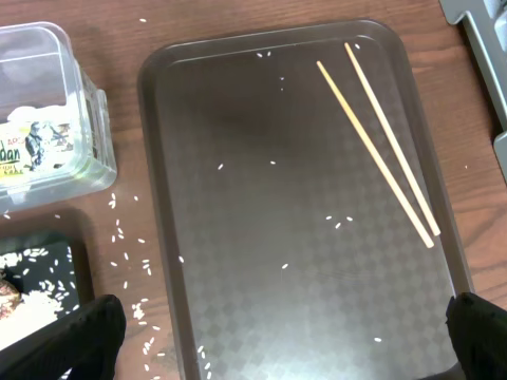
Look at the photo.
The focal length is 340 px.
the black tray located at <277, 321> distance (gripper tips): 265 mm
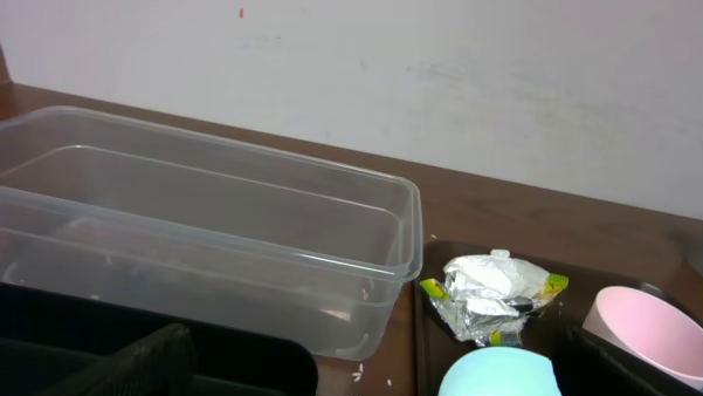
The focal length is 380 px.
the light-blue cup located at <500, 374> distance (gripper tips): 195 mm
